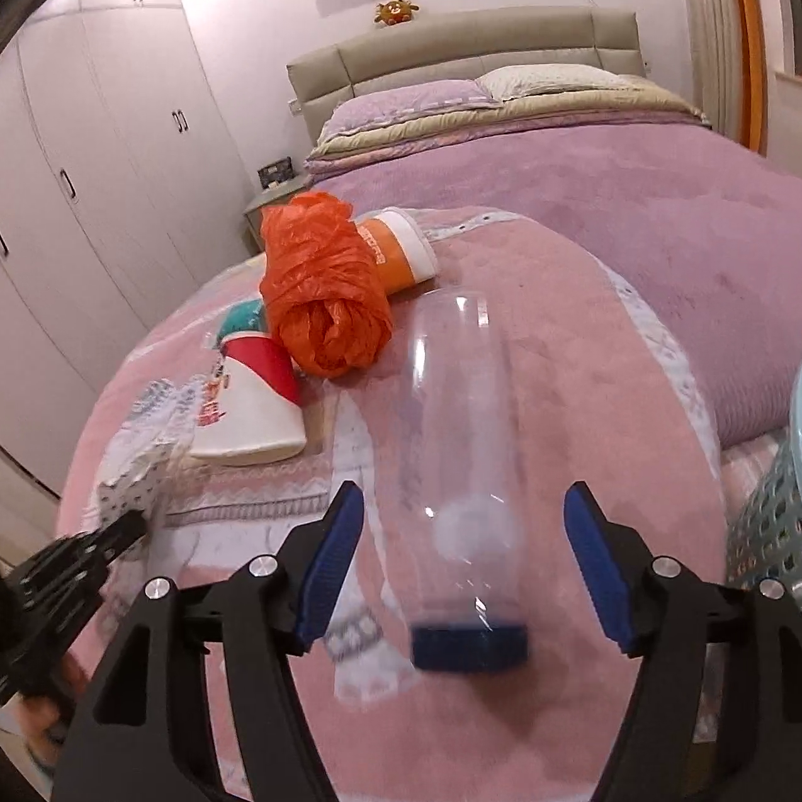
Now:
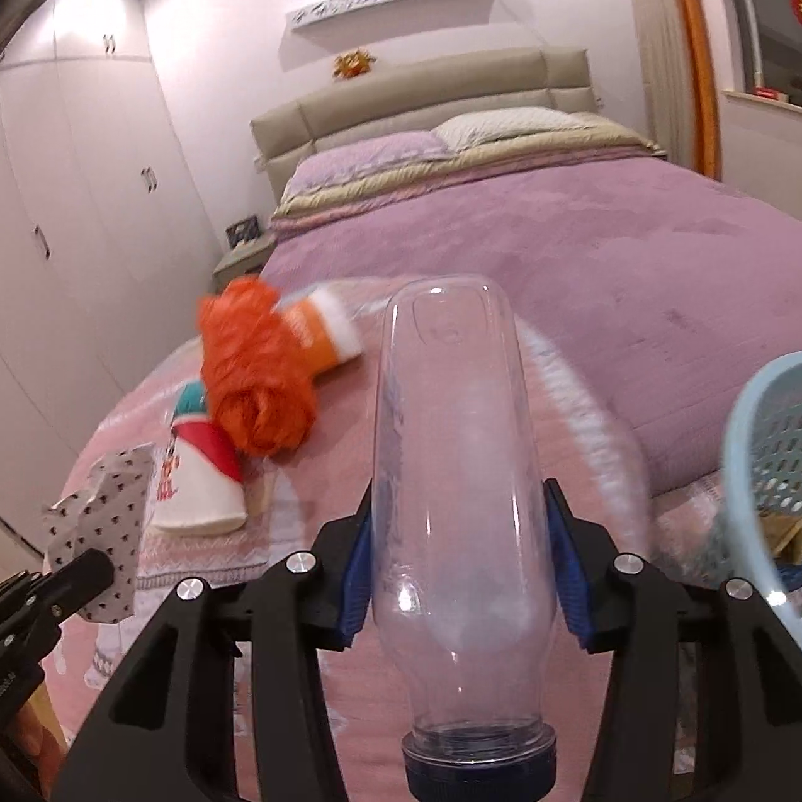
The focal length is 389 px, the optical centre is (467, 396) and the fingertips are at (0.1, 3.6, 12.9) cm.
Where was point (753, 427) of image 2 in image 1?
out of view
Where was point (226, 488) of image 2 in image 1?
[282, 412]
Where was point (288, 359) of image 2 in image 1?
[366, 270]
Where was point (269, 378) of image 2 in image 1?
[345, 288]
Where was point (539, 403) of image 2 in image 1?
[627, 337]
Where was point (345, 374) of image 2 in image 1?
[416, 297]
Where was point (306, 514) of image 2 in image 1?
[375, 440]
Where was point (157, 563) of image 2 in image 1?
[192, 497]
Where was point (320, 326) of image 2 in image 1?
[394, 243]
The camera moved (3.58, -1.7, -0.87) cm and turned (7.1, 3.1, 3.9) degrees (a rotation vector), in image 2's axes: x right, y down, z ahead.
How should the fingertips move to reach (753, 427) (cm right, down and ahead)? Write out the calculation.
In image 1: out of view, so can't triangulate
Depth by eye ≈ 19.9 cm
Right of the camera ≈ 18.4 cm
Down from the camera ≈ 2.0 cm
Offset = (right, down, depth) − fingertips = (18.4, 2.0, 19.9) − (0.1, 3.6, 12.9) = (18.3, -1.6, 7.0) cm
Between the fingers? no
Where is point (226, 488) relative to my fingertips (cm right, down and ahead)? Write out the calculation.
In image 1: (282, 412)
Lens distortion: too large to triangulate
Depth by eye ≈ 19.9 cm
Right of the camera ≈ -14.7 cm
Down from the camera ≈ 5.6 cm
Offset = (right, down, depth) − fingertips = (-14.7, 5.6, 19.9) − (0.1, 3.6, 12.9) = (-14.8, 2.0, 7.0) cm
Between the fingers? no
